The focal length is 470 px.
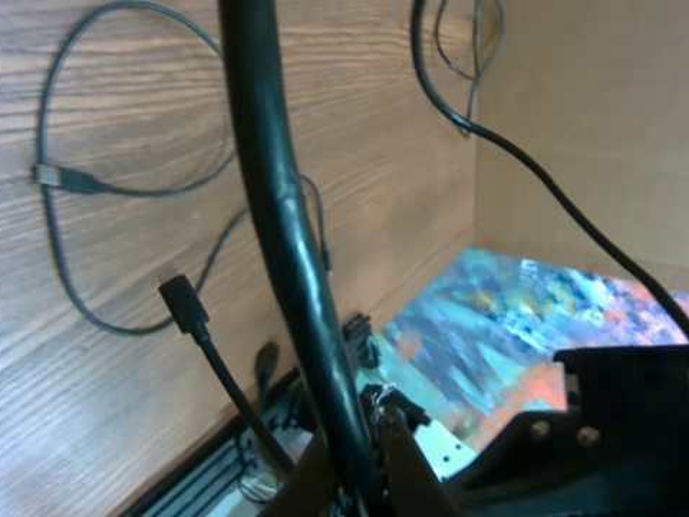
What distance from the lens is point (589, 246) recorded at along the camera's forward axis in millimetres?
832

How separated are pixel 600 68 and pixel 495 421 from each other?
2.772ft

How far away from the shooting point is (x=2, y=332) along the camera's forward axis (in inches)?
12.47

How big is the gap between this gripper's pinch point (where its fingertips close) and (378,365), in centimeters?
58.8

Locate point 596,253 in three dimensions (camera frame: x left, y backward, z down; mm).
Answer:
(-463, -828, -9)

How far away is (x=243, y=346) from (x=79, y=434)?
165 mm

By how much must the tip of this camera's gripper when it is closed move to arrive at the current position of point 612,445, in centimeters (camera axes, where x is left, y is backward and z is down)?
(-7.9, -4.4, 2.4)

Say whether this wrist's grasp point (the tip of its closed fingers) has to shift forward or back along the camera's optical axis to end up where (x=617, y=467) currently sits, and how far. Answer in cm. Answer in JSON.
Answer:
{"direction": "forward", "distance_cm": 3.7}

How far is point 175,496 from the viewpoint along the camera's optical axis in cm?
44.1

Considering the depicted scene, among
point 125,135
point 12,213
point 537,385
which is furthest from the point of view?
point 537,385

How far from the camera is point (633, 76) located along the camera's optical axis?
68.4cm

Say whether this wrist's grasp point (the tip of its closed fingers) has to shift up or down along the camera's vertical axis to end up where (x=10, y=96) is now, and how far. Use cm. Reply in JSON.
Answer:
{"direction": "up", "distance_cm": 13.2}

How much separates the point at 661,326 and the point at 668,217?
0.225 meters

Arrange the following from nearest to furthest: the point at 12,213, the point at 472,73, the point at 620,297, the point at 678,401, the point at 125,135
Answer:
the point at 678,401 < the point at 12,213 < the point at 125,135 < the point at 472,73 < the point at 620,297

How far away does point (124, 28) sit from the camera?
33.7 centimetres

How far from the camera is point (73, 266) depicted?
1.128 feet

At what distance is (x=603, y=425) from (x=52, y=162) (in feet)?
1.145

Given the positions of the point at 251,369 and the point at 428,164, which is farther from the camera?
the point at 428,164

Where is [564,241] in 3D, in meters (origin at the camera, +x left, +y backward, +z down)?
(-0.416, -0.857, -0.031)

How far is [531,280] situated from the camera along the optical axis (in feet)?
3.120

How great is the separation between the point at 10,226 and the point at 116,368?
0.138m

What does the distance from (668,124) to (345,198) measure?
0.521 meters

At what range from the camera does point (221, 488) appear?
0.484 meters

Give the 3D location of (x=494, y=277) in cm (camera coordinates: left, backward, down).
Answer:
(-32.7, -100.0, 4.2)

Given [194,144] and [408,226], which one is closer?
[194,144]

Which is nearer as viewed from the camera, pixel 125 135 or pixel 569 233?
pixel 125 135

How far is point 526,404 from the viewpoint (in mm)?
1082
